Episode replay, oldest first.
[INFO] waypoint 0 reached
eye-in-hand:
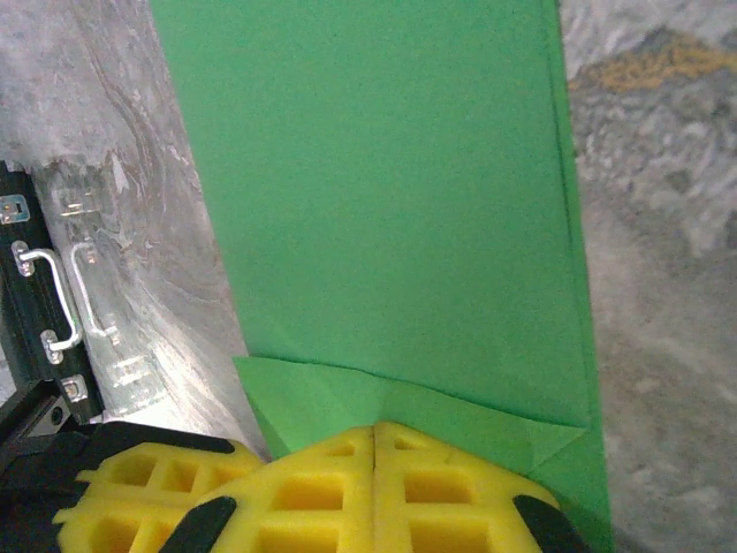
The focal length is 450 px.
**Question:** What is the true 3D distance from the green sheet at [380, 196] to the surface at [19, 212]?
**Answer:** about 0.526 meters

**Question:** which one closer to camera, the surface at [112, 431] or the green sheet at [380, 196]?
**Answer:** the green sheet at [380, 196]

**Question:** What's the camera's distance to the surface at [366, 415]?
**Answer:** about 0.096 meters

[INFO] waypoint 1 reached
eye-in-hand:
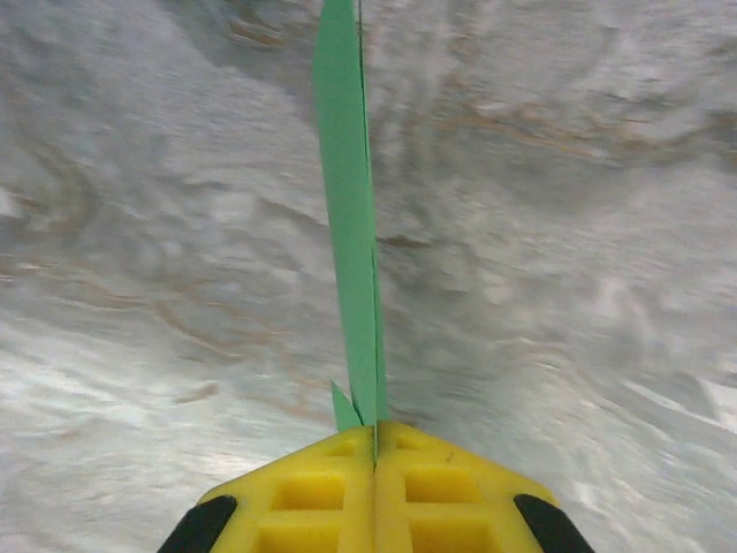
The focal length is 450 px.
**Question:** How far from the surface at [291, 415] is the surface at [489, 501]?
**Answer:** about 0.162 meters

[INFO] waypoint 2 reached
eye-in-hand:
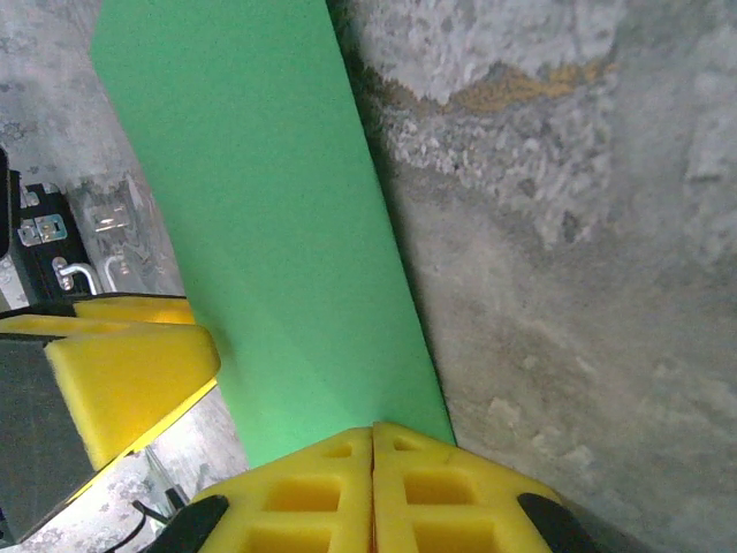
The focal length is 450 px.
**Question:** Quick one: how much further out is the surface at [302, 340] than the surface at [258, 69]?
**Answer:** about 0.022 meters

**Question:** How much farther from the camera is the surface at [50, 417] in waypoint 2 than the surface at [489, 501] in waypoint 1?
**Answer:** 0.050 meters

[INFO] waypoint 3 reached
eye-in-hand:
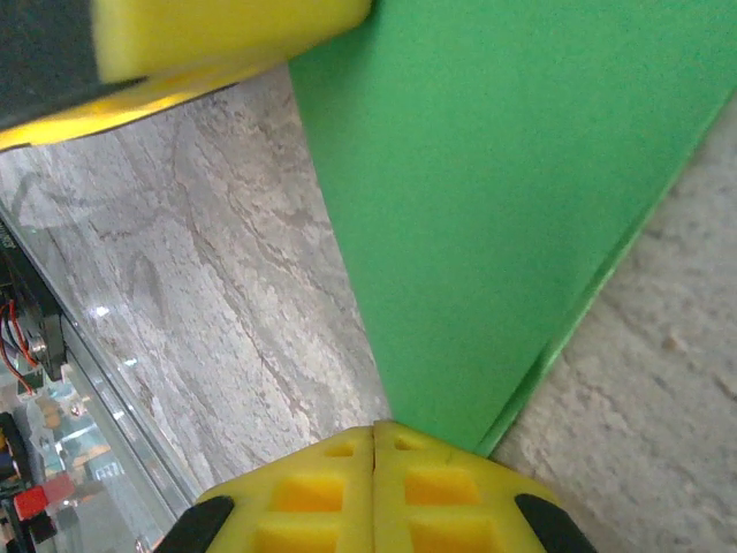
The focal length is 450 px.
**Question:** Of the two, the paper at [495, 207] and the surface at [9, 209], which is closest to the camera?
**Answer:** the paper at [495, 207]

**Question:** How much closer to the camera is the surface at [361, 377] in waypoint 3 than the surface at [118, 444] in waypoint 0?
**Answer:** 0.032 meters

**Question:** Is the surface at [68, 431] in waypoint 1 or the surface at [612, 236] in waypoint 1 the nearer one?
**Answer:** the surface at [612, 236] in waypoint 1

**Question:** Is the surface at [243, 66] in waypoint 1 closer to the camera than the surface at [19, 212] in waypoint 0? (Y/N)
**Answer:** Y

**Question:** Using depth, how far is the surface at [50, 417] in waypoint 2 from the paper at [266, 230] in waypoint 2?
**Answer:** about 0.075 meters

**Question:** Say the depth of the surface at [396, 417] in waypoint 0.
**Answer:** about 0.088 meters

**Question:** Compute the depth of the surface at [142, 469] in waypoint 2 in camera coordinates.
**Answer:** about 0.736 meters

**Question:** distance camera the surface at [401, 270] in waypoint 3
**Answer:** about 0.078 meters

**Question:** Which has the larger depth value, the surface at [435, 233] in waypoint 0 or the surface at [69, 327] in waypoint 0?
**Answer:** the surface at [69, 327] in waypoint 0

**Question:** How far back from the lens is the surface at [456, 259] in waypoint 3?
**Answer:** about 0.069 meters

